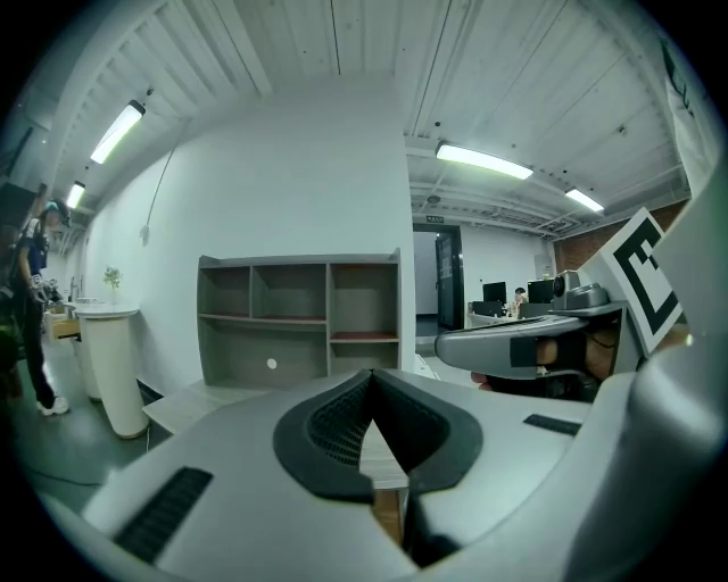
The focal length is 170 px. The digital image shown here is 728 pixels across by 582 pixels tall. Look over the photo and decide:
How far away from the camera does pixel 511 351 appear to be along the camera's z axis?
0.263 feet

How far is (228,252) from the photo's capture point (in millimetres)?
714

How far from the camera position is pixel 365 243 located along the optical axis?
0.732 m

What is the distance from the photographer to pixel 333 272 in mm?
661

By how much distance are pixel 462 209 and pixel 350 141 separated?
3600 mm

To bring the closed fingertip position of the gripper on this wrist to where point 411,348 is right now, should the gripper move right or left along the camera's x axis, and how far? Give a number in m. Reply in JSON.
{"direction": "right", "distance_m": 0.195}

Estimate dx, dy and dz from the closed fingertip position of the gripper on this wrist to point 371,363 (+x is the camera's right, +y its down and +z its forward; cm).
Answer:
(1.9, 27.5, 58.9)

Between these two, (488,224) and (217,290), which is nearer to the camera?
(217,290)

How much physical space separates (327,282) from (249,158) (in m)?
0.908

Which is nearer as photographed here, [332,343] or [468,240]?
[332,343]

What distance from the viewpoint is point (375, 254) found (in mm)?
725

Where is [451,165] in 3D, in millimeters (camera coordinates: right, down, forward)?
(1219, -1728, 1985)

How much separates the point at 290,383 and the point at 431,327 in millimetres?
4144

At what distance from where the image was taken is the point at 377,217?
73.8 cm

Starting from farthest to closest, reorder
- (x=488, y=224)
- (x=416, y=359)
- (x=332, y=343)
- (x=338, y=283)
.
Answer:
(x=488, y=224) > (x=416, y=359) > (x=338, y=283) > (x=332, y=343)

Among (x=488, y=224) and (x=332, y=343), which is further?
(x=488, y=224)

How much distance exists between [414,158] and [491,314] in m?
2.873

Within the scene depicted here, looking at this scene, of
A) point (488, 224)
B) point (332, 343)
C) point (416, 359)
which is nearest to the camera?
point (332, 343)

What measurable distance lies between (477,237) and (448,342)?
462.8 centimetres

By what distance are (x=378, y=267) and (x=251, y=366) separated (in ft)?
2.435

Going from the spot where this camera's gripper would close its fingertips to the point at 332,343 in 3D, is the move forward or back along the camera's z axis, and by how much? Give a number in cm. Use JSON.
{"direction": "forward", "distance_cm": 51.5}

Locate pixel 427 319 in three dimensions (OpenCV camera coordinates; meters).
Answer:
(1.601, 0.858, 4.237)

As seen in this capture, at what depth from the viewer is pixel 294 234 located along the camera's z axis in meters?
0.726

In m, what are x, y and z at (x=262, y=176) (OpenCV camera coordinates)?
(-0.542, -0.582, 0.734)

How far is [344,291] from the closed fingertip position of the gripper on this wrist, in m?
0.606

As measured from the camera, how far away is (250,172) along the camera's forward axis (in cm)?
73.3

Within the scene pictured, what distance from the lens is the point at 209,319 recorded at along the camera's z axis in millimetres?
631
